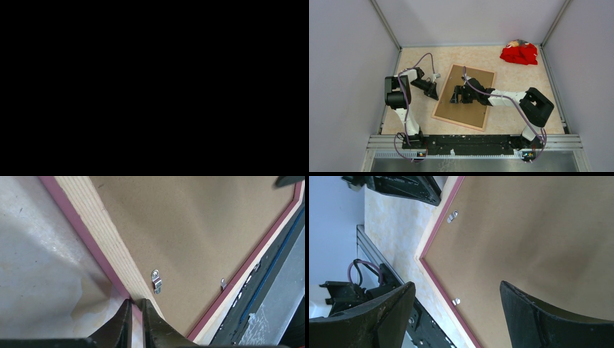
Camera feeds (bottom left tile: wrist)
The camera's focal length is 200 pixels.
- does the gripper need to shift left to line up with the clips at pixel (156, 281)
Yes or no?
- No
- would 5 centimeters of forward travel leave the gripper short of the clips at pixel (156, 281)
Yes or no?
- No
